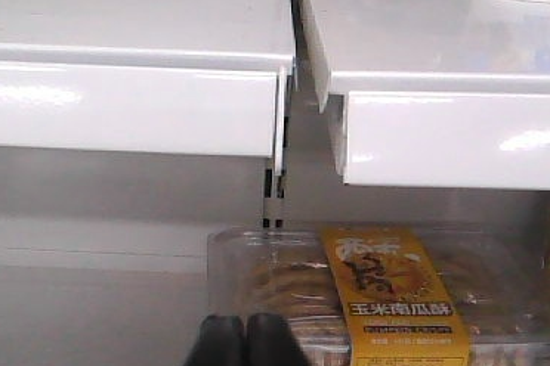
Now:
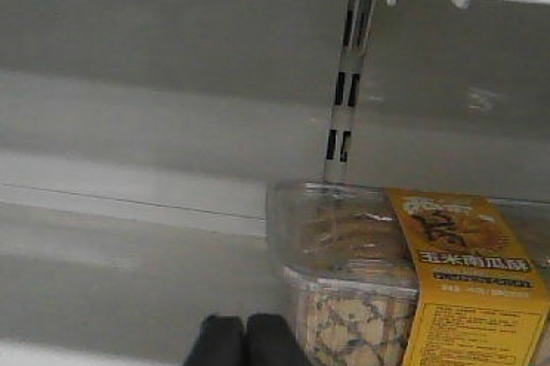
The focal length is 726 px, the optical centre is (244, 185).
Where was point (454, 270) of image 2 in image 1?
[382, 322]
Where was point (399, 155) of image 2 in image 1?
[333, 190]
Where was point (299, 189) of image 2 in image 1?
[239, 238]
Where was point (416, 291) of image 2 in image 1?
[348, 347]
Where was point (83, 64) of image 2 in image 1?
hidden
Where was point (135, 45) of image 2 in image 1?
hidden
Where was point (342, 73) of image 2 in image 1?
hidden
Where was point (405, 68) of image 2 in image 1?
hidden
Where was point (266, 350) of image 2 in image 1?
on the gripper
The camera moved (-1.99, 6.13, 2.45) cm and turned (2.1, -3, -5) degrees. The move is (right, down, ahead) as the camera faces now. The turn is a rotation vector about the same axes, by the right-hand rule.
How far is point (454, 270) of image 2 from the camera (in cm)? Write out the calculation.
Same point in image 1: (382, 322)
Lens distortion: small
With the camera's turn undone = (382, 322) rotated by (-2.1, 3, 5) degrees = (409, 365)
Parallax in y = 365 − 270 = 95 px
Pixels from centre = 365 − 185 = 180 px
Depth = (focal length × move down − pixels from centre × move ahead) / parallax = (726 × 6.13 − 180 × 2.45) / 95 = (4450.38 − 441) / 95 = 4009.38 / 95 = 42.2 cm
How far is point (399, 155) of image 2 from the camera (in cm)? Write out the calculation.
Same point in image 1: (333, 190)
Lens distortion: small
With the camera's turn undone = (333, 190) rotated by (-2.1, 3, 5) degrees = (370, 226)
Parallax in y = 226 − 155 = 71 px
Pixels from centre = 226 − 185 = 41 px
Depth = (focal length × move down − pixels from centre × move ahead) / parallax = (726 × 6.13 − 41 × 2.45) / 71 = (4450.38 − 100.45) / 71 = 4349.93 / 71 = 61.3 cm
